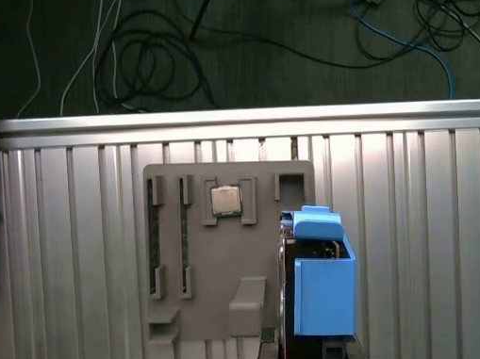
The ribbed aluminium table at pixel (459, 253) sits 18.7 inches from the camera.
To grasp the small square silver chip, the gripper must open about 1.4 inches.
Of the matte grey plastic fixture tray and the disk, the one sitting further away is the matte grey plastic fixture tray.
